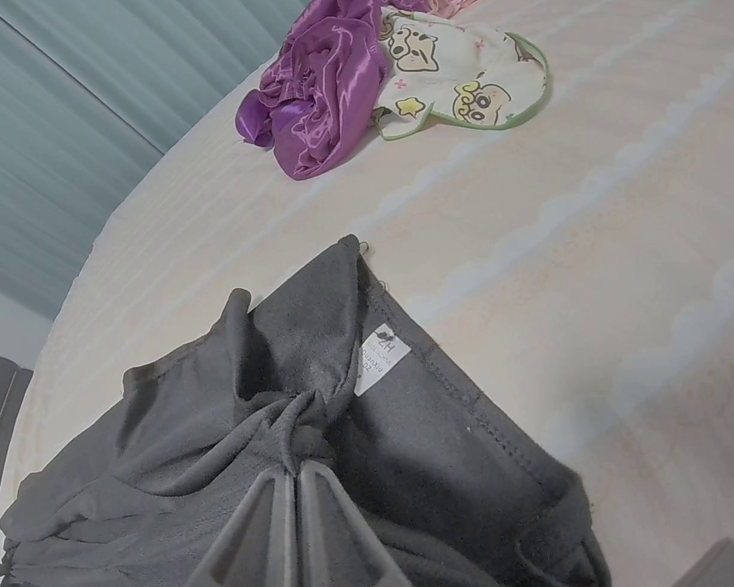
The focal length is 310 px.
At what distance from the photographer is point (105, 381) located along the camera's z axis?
261 mm

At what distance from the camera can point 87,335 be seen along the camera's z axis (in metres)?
0.381

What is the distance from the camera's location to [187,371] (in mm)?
182

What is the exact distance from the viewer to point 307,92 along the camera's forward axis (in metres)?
0.272

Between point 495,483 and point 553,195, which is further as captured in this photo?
point 553,195

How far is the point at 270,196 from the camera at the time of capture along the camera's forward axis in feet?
0.929

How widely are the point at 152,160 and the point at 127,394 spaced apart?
1.626 metres

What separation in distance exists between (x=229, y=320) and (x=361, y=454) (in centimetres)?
10.8

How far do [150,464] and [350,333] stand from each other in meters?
0.139

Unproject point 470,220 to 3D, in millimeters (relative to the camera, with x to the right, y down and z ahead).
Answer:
(55, -38, 162)

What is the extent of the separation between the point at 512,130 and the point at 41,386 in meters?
0.885

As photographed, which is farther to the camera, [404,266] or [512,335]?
[404,266]

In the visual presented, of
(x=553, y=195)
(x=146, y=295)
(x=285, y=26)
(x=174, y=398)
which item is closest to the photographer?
(x=553, y=195)

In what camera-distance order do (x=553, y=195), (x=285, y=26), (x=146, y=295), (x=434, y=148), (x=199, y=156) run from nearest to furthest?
(x=553, y=195), (x=434, y=148), (x=146, y=295), (x=199, y=156), (x=285, y=26)

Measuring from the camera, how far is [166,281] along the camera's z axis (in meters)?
0.306

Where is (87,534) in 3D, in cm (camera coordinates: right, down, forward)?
(-20.1, 18.9, 13.2)

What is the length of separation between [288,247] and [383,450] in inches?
6.24

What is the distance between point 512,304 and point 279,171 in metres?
0.265

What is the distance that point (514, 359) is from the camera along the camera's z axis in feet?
0.382

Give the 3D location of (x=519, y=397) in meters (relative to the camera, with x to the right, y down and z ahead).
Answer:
(0.057, 0.036, 0.108)

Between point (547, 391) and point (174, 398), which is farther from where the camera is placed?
point (174, 398)

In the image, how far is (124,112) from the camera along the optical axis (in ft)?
3.489

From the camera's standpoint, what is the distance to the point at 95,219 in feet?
4.314
